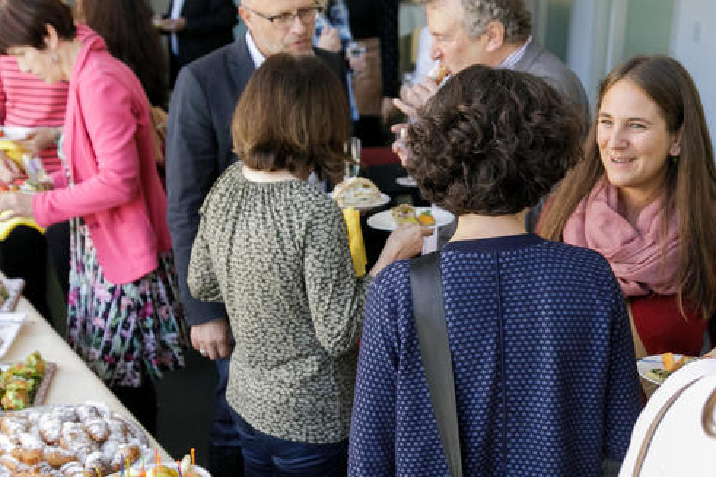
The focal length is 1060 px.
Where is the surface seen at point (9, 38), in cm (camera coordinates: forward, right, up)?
(309, -95, 55)

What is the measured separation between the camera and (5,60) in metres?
3.81

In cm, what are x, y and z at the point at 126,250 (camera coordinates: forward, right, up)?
(306, -64, -4)

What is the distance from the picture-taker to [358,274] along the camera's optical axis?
243cm

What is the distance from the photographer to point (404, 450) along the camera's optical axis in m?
1.71

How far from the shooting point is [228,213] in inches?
93.3

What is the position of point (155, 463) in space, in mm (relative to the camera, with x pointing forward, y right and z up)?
(2121, -398, -446)

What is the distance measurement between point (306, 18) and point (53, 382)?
3.83 ft

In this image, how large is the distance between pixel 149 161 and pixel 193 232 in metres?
0.37

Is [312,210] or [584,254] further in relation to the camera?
[312,210]

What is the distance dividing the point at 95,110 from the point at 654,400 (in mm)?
2185

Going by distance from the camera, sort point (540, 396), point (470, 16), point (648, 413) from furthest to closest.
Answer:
point (470, 16) → point (540, 396) → point (648, 413)

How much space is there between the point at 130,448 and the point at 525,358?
0.92m

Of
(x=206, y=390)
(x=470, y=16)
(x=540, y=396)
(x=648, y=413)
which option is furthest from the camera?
(x=206, y=390)

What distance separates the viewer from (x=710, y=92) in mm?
8115

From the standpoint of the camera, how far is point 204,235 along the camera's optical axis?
248 cm

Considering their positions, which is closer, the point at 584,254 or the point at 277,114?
the point at 584,254

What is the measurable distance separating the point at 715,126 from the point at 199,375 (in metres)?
5.23

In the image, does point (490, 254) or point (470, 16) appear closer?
point (490, 254)

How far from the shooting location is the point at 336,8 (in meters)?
6.73

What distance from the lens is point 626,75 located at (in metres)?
2.31

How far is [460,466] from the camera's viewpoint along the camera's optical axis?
165 centimetres

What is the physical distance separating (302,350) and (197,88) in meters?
0.85
